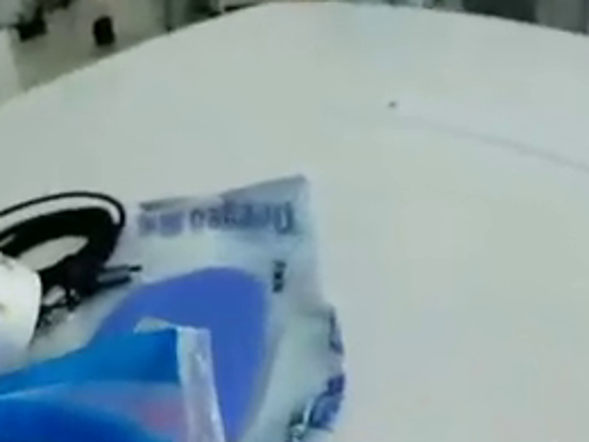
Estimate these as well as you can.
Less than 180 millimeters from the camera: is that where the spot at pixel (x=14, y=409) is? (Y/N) Y
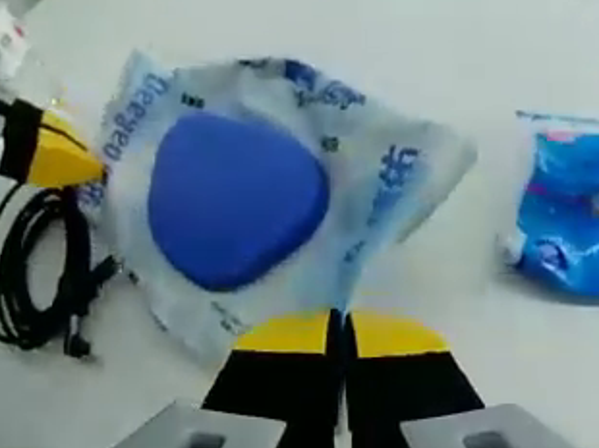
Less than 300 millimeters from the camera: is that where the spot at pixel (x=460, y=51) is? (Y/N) Y
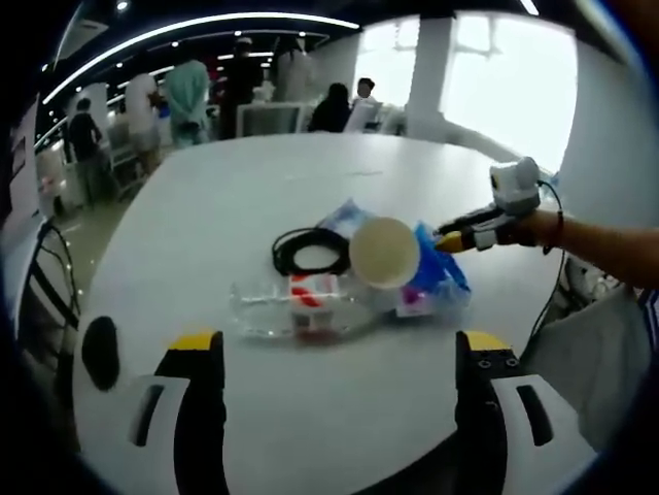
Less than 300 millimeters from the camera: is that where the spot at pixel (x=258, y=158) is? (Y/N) N
